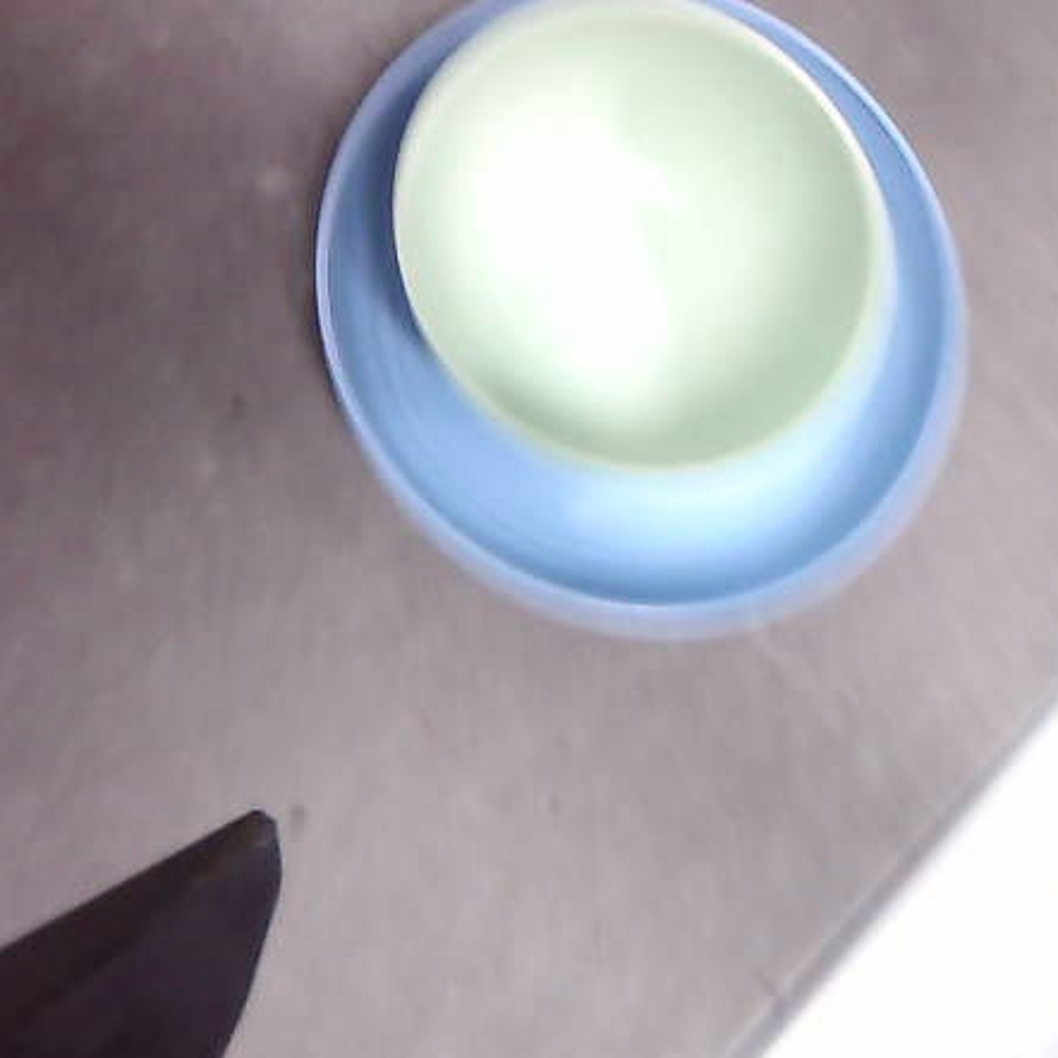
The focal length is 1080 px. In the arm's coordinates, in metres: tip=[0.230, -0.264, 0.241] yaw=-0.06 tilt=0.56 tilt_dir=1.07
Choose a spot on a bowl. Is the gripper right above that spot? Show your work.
Bowl: at (647, 228)
Spot straight below the gripper: (506, 773)
Gap right in the image ≈ 0.042 m
Gap up in the image ≈ 0.176 m
Image right, in the arm's axes = (cos(yaw), sin(yaw)) = (cos(-0.06), sin(-0.06)) = (0.998, -0.060)
Image up, in the arm's axes = (-sin(yaw), cos(yaw)) = (0.060, 0.998)
Move = gap right × image right + gap up × image up = 0.042 × (0.998, -0.060) + 0.176 × (0.060, 0.998) = (0.052, 0.173) m
New position = tip + move = (0.230, -0.264) + (0.052, 0.173) = (0.282, -0.091) m
Length of the move = √(0.052² + 0.173²) = 0.181 m
Lined up (within 0.02 m)? 0.181 ≥ 0.02, so no
